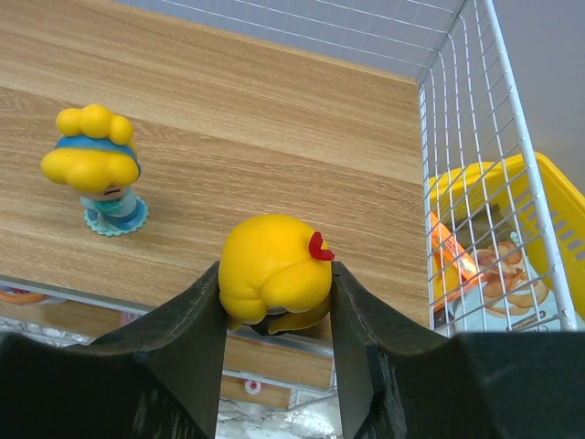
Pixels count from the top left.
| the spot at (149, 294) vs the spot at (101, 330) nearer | The spot at (149, 294) |
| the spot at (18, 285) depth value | 5.8 inches |
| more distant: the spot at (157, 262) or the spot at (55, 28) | The spot at (55, 28) |
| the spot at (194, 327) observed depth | 3.6 inches |
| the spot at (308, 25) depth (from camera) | 9.1 inches |
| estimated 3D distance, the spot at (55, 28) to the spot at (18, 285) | 6.2 inches |
